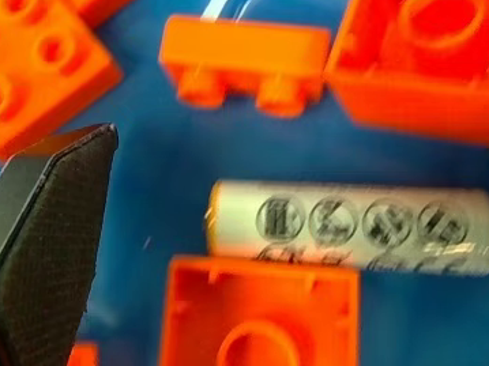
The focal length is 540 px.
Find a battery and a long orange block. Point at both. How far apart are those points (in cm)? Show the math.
Battery: at (377, 227), depth ≈ 9.2 cm
Long orange block: at (259, 336), depth ≈ 9.0 cm
Difference in the image plane ≈ 2.7 cm
Depth difference = 9.2 - 9.0 = 0.2 cm
Total distance = √(difference in the image plane² + depth difference²) = √(2.7² + 0.2²) = 2.7 cm
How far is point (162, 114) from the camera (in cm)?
11.6
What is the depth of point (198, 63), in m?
0.10
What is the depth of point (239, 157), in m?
0.11
